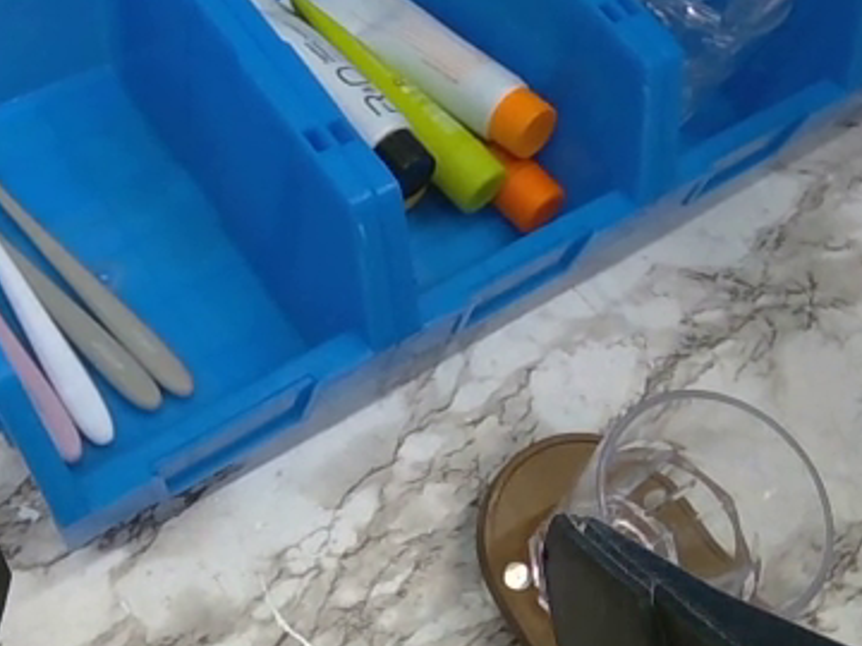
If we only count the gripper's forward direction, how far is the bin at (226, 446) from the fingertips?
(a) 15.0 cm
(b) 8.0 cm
a
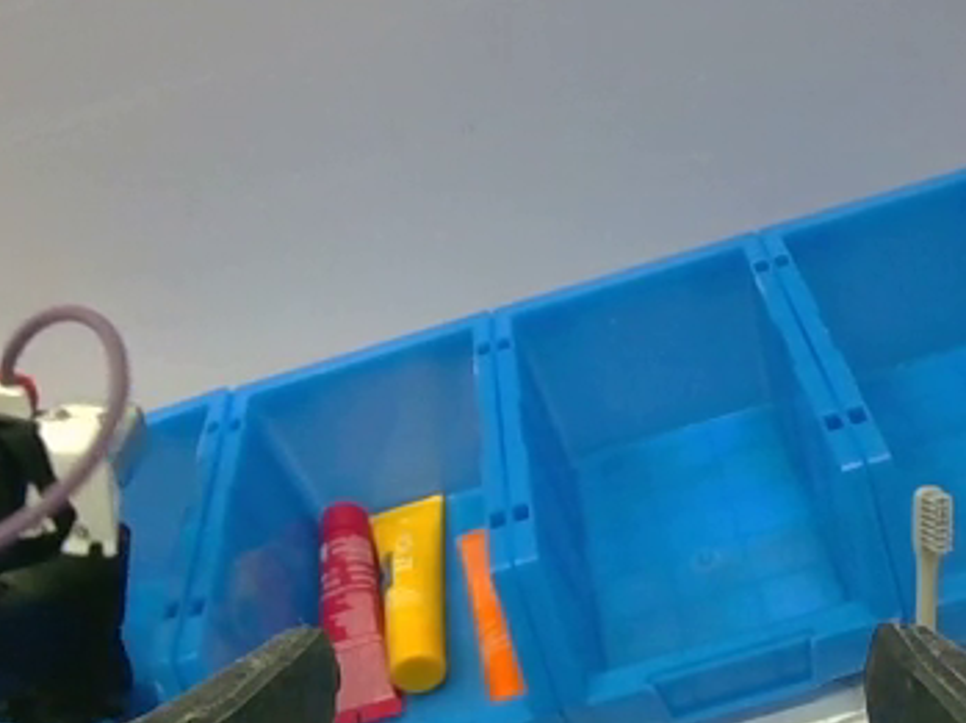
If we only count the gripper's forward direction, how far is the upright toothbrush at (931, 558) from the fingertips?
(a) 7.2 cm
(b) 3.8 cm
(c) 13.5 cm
c
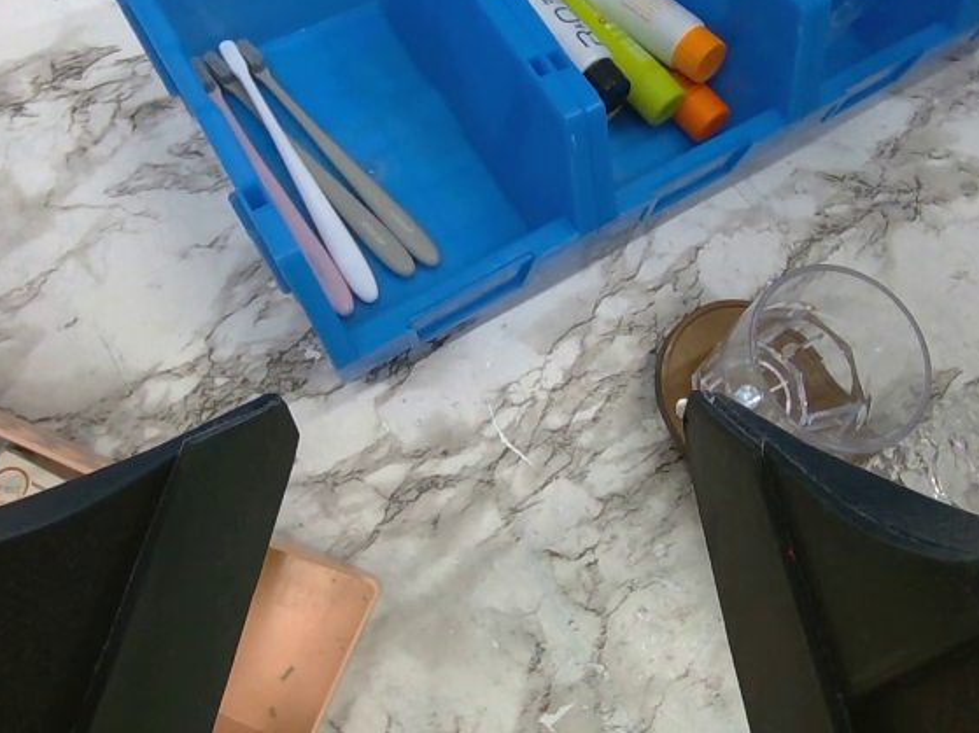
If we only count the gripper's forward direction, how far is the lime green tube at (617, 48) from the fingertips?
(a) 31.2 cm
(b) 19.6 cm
a
